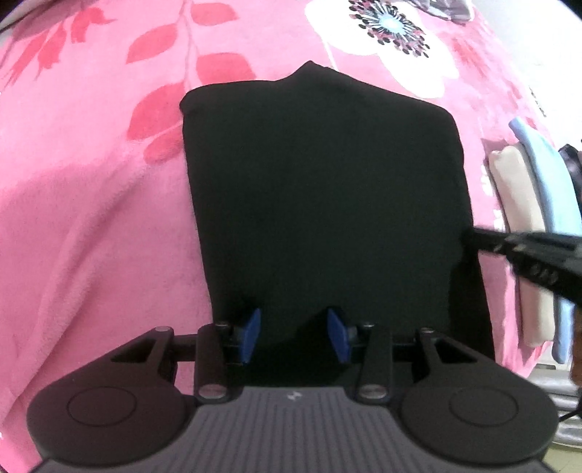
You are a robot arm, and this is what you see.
The point at (110, 335) or the black garment seen at (324, 204): which one is nearer the camera?
A) the black garment seen at (324, 204)
B) the point at (110, 335)
B
what is distance between the black garment seen at (324, 204) and the pink floral blanket seen at (91, 175)
A) 3.2 centimetres
B) 14.4 centimetres
C) 6.8 centimetres
B
Give me the depth of the pink floral blanket seen at (91, 175).
A) 6.0 centimetres
B) 12.5 centimetres
B
